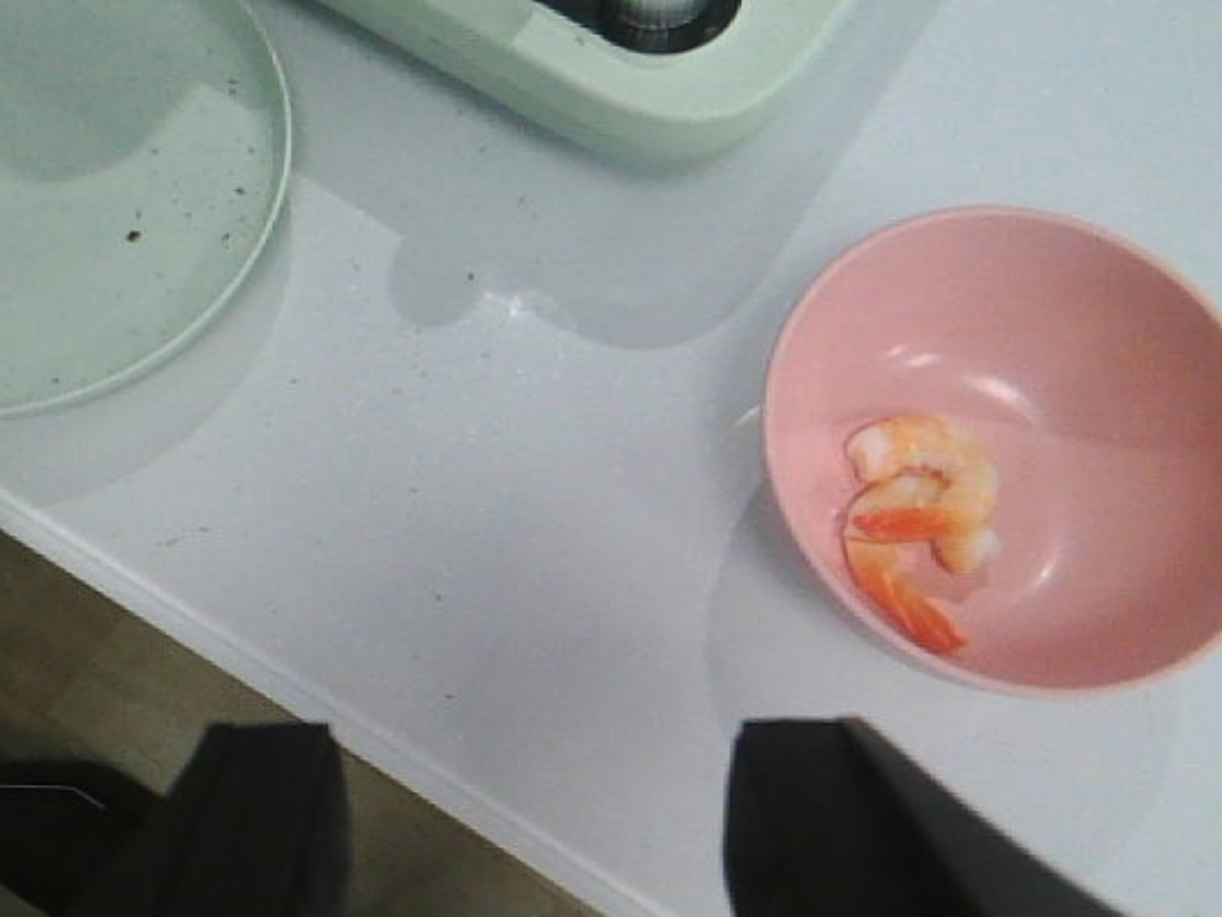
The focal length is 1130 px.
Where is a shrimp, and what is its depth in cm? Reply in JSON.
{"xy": [874, 562], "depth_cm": 32.7}
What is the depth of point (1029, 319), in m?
0.33
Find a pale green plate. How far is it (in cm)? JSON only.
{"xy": [33, 162], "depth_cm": 37.1}
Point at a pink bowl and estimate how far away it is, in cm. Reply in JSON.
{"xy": [1029, 329], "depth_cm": 33.5}
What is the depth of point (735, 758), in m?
0.11
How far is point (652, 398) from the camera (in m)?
0.36
